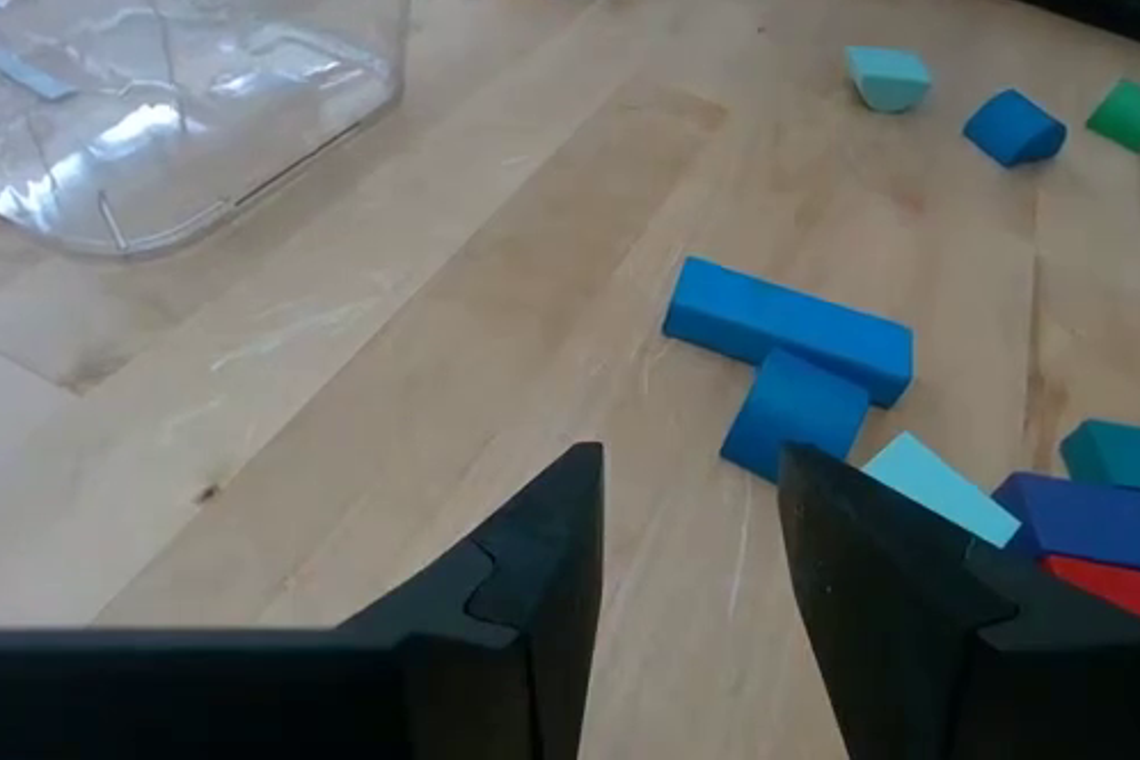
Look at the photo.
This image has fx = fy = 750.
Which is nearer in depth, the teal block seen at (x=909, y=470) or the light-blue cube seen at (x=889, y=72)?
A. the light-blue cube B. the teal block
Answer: B.
